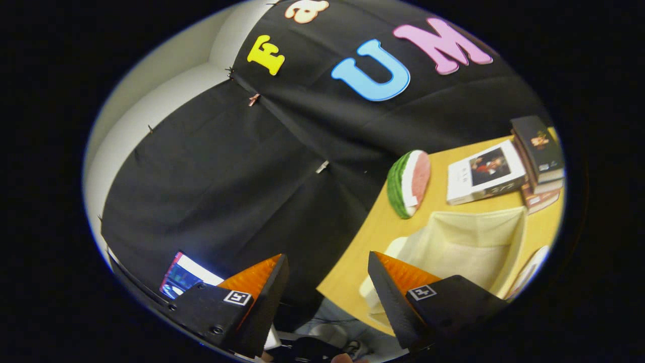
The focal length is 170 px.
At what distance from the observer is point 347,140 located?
924mm

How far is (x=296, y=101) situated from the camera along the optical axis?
0.898m

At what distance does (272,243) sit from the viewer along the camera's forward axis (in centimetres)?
86.2

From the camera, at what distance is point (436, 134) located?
1.936 feet

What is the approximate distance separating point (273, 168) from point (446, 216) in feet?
3.025

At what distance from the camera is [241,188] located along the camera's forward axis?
87.2 cm

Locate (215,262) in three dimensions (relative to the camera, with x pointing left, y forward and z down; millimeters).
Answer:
(615, 686, 519)

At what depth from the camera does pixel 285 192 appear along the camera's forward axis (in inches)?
38.24

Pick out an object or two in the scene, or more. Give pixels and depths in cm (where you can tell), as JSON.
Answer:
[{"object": "watermelon slice", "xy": [410, 182], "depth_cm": 48.3}, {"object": "worktop", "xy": [363, 253], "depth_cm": 56.1}, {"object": "cream storage box", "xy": [469, 242]}]

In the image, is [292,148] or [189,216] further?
[292,148]

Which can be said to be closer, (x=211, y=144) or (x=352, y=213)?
(x=211, y=144)

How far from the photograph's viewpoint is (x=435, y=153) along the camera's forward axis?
0.624 m

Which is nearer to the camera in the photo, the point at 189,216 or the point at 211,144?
the point at 189,216

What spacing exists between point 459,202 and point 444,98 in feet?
1.528

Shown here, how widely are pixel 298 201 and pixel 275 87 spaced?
86.4 centimetres

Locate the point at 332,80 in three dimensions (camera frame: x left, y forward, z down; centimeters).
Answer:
(-4.4, 67.2, -57.2)

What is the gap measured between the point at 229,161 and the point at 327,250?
88.4 centimetres

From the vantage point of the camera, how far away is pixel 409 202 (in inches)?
18.92
